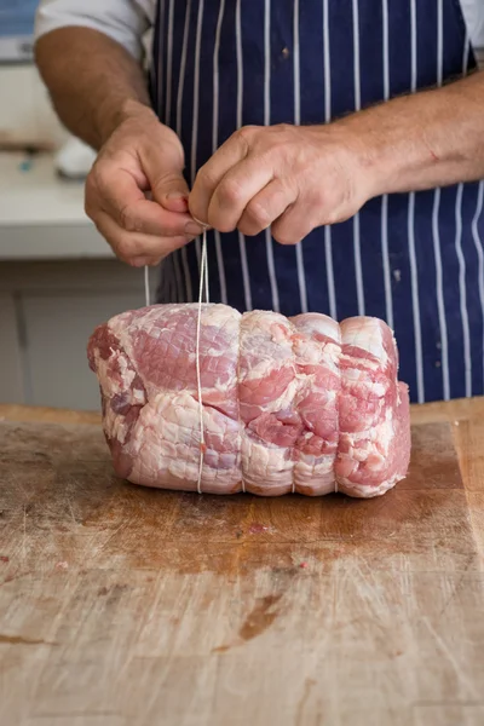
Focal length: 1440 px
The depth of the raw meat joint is 1055mm.
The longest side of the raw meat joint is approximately 230mm.
